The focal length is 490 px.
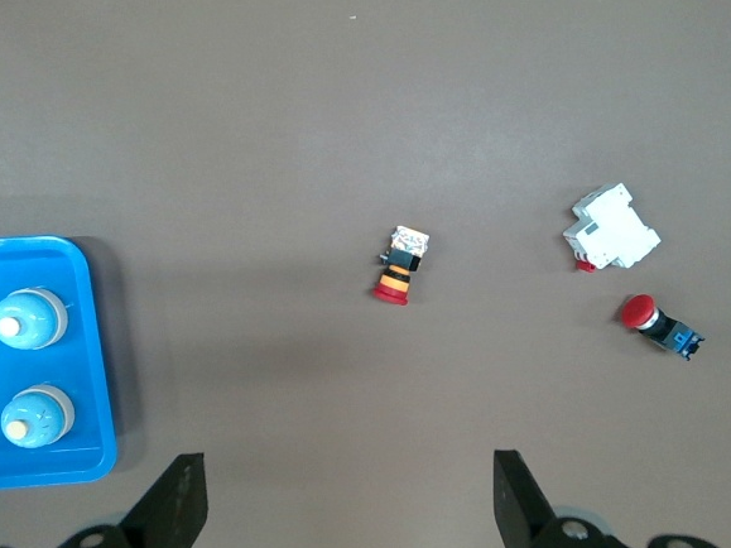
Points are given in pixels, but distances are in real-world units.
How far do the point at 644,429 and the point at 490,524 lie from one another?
0.680ft

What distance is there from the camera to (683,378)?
528 mm

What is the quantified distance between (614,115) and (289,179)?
33.9cm

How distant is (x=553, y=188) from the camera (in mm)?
502

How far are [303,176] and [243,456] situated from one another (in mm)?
318

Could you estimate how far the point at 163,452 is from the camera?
1.806ft

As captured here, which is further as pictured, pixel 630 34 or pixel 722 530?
pixel 722 530

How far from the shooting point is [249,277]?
0.520 metres

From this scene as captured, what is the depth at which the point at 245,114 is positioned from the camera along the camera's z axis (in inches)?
19.61

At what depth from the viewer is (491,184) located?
0.503 meters

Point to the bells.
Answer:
(30,320)

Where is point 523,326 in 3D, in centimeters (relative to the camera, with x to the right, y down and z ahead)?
(17.1, 5.7, 52.3)

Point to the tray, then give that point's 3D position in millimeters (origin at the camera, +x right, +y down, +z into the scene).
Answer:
(95, 356), at (-274, 84, 500)

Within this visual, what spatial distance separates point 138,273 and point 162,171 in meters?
0.110

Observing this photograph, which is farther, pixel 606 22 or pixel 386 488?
pixel 386 488

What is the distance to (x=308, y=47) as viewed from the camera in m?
0.488

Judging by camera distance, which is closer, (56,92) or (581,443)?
(56,92)

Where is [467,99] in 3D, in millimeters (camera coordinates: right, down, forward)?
(103, -177, 492)

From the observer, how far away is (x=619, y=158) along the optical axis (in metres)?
0.496
